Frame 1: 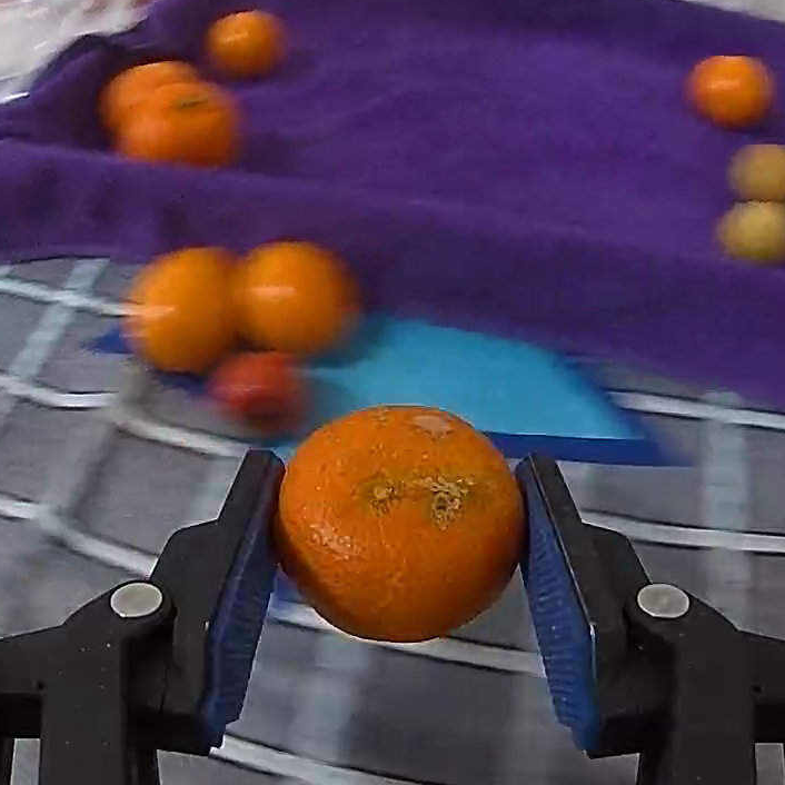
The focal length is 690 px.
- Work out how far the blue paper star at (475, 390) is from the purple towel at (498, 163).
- 102 mm
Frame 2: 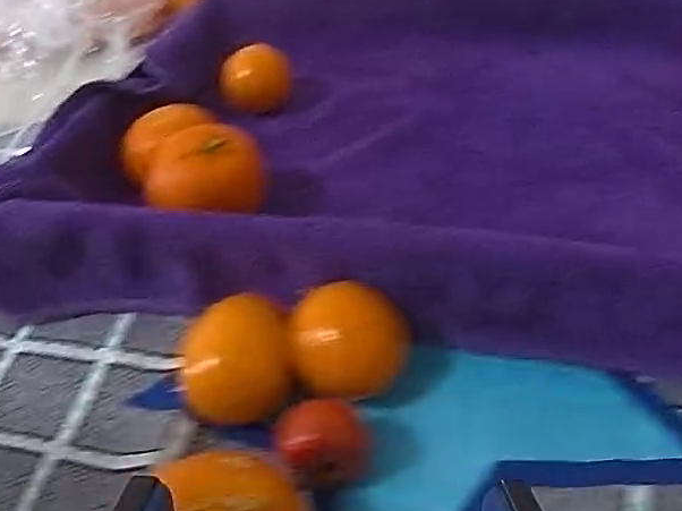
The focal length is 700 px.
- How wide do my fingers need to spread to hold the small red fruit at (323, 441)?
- 24 mm
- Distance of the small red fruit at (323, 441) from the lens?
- 168 mm
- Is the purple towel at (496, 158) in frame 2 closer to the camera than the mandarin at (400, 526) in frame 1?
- No
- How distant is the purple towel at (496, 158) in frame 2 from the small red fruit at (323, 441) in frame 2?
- 142 mm
